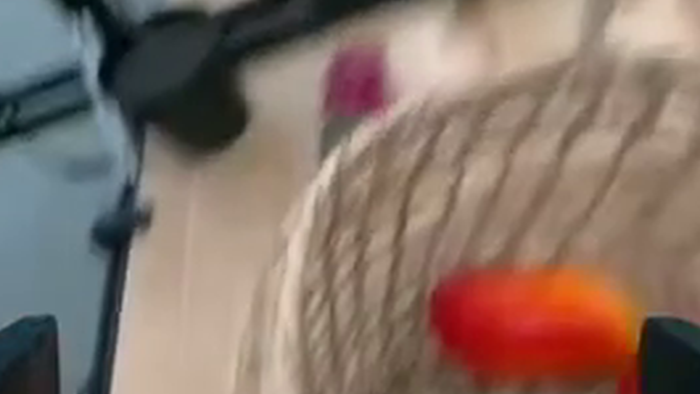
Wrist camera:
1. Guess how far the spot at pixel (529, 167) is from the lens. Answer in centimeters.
46.9 cm.
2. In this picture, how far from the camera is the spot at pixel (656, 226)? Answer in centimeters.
47.6 cm.
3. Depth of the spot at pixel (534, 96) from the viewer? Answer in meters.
0.413 m.
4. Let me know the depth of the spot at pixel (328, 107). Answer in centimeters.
67.6 cm.
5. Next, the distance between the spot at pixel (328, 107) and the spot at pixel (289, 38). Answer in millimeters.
145 mm.
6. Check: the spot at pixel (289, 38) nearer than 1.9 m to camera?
Yes.
